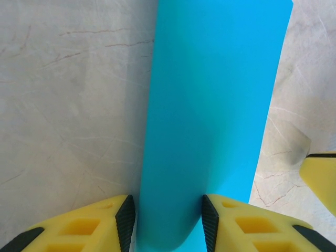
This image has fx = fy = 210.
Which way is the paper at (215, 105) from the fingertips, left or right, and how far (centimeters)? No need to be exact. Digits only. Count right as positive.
2
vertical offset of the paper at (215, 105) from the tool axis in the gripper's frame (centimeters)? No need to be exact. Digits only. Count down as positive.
-4
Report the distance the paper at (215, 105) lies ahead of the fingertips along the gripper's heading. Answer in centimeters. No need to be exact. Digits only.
2
